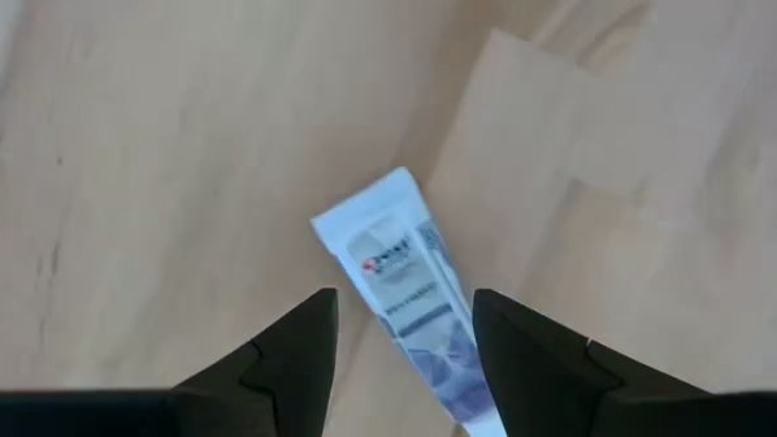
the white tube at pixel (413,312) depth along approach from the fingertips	2 cm
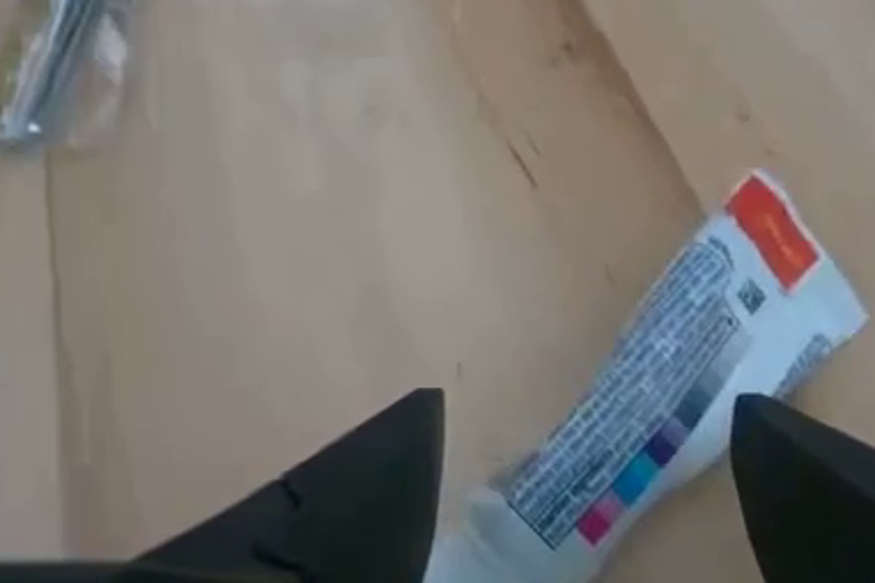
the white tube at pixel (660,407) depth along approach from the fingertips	1 cm
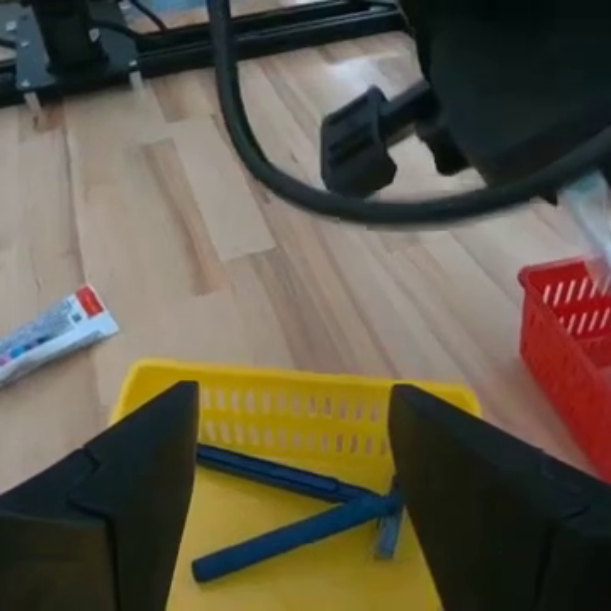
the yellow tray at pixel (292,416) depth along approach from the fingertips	13 cm
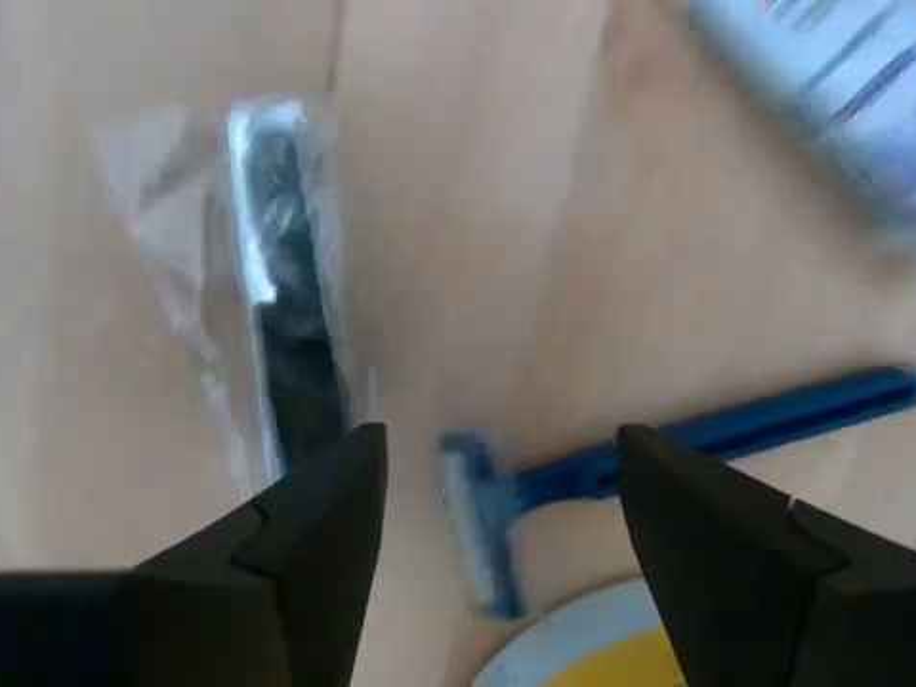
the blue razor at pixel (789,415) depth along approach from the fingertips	3 cm
